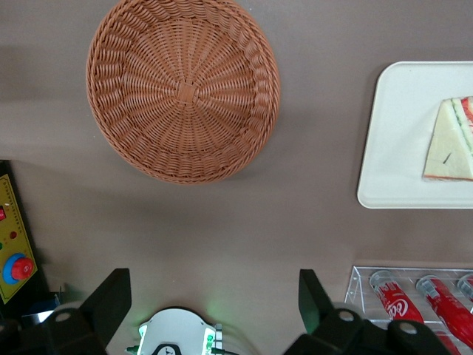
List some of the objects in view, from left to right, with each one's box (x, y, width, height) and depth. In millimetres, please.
yellow control box: [0, 175, 38, 129]; 553 mm
round wicker basket: [86, 0, 194, 184]; 469 mm
white rectangular tray: [358, 61, 115, 148]; 476 mm
red soda bottle: [370, 270, 53, 53]; 547 mm
red soda bottle: [416, 275, 57, 73]; 534 mm
sandwich wedge: [423, 97, 50, 83]; 461 mm

